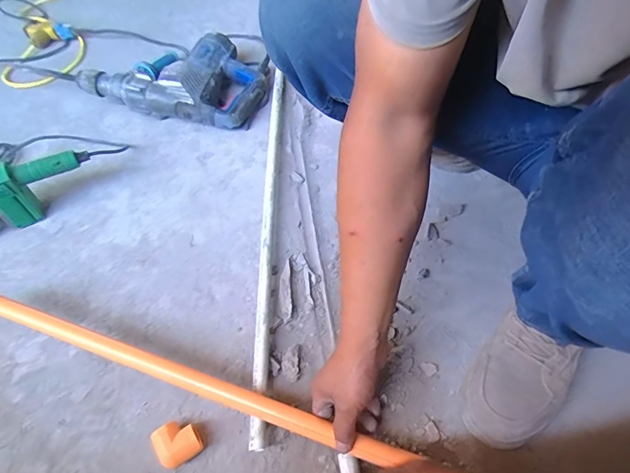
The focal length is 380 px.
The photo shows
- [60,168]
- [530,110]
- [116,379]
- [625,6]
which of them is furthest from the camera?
[60,168]

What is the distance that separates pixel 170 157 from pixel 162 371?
48.4 cm

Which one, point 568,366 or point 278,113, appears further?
point 278,113

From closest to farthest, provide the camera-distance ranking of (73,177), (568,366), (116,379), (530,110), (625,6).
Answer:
(625,6) → (530,110) → (568,366) → (116,379) → (73,177)

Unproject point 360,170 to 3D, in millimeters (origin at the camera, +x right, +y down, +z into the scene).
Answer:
(44, -63, 368)

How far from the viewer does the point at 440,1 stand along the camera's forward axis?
26.2 centimetres

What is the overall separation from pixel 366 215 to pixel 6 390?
567 millimetres

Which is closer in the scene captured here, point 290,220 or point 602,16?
point 602,16

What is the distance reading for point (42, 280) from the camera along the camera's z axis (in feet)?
2.14

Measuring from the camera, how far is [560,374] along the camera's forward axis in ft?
1.58

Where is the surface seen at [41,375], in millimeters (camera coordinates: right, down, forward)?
(-395, 200, 554)

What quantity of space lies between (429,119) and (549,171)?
0.479 ft

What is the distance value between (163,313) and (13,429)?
23.4 cm

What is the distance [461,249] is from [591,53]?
47.4cm

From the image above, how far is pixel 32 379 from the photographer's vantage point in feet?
1.81

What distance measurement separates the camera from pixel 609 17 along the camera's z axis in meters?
0.20

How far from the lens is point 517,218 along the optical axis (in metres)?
0.71

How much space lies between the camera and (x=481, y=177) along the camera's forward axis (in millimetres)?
750

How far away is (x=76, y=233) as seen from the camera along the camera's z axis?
703 millimetres

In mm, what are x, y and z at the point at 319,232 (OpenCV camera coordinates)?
(8, -8, 691)

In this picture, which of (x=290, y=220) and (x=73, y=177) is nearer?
(x=290, y=220)

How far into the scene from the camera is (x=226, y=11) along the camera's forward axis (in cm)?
129.4

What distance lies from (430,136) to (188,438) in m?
0.45
